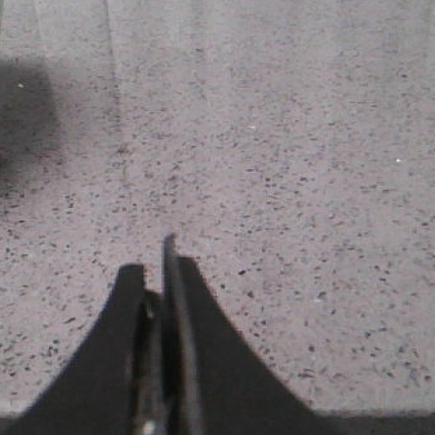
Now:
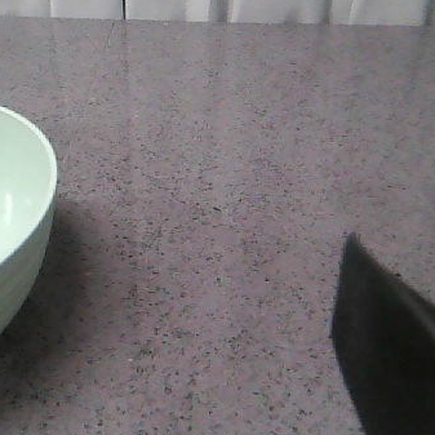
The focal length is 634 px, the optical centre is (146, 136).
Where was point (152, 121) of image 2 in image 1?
[128, 1]
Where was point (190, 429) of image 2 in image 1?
[172, 204]
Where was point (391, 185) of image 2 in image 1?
[388, 21]
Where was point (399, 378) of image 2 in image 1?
on the gripper
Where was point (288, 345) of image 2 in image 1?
[282, 136]
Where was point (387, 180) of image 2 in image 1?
[383, 18]
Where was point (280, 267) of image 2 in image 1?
[270, 84]
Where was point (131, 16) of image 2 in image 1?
out of view
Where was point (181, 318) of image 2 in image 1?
[160, 127]
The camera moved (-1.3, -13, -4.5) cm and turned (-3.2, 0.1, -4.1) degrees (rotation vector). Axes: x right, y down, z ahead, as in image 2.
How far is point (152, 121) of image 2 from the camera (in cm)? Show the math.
Match in image 1: (128, 1)
Lens distortion: small
Without the rotation = (128, 1) rotated by (3.2, -0.1, 4.1) degrees = (138, -37)
Shift in y = -37 − 121 = -158 px
Pixels from centre = -37 − 136 = -173 px
Depth = (focal length × move down − pixels from centre × move ahead) ÷ shift = (634 × (-13) − (-173) × (-4.5)) ÷ (-158) = (-8242 − 778.5) ÷ (-158) = -9020.5 ÷ (-158) = 57.1 cm
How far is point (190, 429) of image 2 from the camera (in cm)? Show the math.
Match in image 1: (172, 204)
Lens distortion: small
Without the rotation = (172, 204) rotated by (3.2, -0.1, 4.1) degrees = (167, 170)
Shift in y = 170 − 429 = -259 px
Pixels from centre = 170 − 136 = 34 px
Depth = (focal length × move down − pixels from centre × move ahead) ÷ shift = (634 × (-13) − 34 × (-4.5)) ÷ (-259) = (-8242 − (-153)) ÷ (-259) = -8089 ÷ (-259) = 31.2 cm
